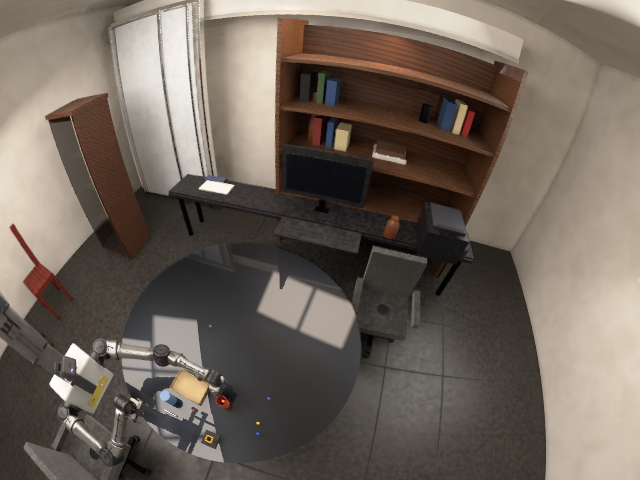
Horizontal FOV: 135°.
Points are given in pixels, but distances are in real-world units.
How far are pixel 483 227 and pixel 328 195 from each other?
253.6 cm

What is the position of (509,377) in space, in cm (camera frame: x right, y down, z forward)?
(203.5, 147.6, 214.6)

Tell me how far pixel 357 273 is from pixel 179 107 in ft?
9.68

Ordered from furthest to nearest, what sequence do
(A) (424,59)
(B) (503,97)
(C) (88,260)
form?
(C) (88,260) > (A) (424,59) > (B) (503,97)

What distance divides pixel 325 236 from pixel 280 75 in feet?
4.83

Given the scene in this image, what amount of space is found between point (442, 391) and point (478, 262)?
6.577 ft

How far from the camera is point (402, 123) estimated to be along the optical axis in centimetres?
214.3

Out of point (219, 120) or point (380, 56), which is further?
point (219, 120)

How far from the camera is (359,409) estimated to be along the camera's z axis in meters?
1.98

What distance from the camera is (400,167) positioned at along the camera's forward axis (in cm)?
246.9

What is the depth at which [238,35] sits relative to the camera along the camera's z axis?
250.2 centimetres

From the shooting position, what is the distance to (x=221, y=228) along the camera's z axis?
11.315 feet

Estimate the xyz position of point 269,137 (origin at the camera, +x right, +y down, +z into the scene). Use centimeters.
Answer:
(-67.6, -137.1, 340.7)

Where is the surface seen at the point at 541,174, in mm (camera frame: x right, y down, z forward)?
(2927, -865, 2667)

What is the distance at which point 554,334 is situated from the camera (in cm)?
212.7

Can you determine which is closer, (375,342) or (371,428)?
(371,428)

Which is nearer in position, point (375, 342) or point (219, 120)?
point (375, 342)

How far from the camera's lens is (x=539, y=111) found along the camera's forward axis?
2187 millimetres

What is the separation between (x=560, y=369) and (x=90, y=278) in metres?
5.64

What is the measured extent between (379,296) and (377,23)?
2.75 meters

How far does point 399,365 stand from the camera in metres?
2.30

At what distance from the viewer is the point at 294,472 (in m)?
1.55

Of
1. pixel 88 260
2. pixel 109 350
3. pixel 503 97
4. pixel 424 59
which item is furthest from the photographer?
pixel 88 260
